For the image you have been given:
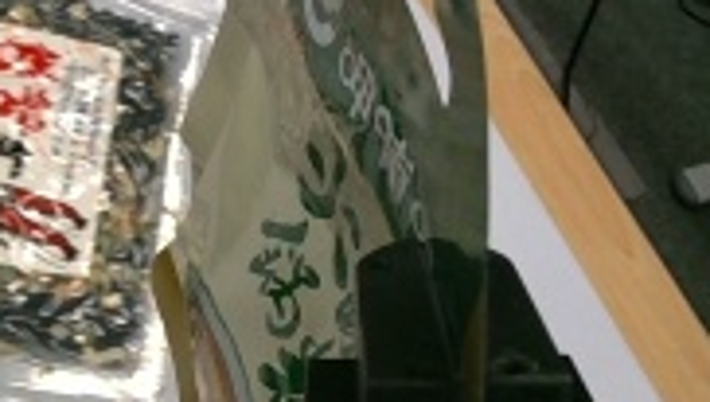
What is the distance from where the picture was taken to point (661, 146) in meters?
1.55

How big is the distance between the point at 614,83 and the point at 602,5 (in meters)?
0.20

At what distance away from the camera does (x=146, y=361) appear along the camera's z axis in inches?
13.51

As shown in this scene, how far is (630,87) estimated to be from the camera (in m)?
1.61

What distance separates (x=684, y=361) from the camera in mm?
470

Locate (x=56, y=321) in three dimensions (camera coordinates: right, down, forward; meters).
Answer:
(-0.118, 0.048, 0.333)

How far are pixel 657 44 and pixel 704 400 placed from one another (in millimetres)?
1367

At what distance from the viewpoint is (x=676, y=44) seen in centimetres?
172.3

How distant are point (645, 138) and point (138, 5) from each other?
1294 millimetres

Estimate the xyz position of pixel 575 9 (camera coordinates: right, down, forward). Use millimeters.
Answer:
(427, -369, 1666)

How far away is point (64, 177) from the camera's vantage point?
14.26 inches

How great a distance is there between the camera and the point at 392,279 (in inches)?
3.69

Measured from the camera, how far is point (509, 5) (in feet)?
5.26

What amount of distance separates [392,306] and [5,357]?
27.7cm

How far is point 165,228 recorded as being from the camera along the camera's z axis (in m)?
0.37

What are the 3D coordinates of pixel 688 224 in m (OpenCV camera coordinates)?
(0.583, 0.042, 1.482)

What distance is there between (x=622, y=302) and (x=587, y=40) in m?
1.24
